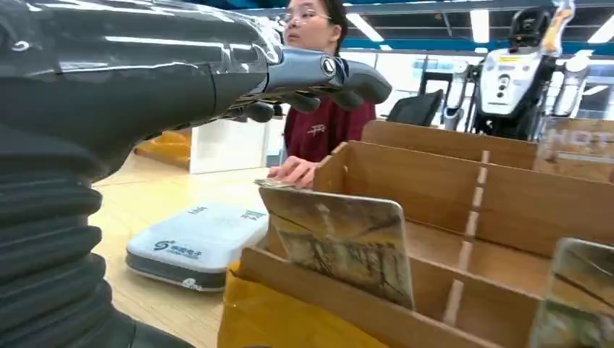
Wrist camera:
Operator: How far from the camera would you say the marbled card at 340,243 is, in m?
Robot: 0.110 m, roughly.
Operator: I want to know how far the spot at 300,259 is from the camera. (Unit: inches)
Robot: The spot at 300,259 sits about 5.1 in away.
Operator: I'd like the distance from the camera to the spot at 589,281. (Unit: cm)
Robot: Maybe 8.5 cm.
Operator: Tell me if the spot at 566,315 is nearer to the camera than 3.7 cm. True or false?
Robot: false
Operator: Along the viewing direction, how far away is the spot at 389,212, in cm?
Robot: 9.2 cm, roughly.
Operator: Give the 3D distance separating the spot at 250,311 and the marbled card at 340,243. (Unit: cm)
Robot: Close to 6.4 cm.
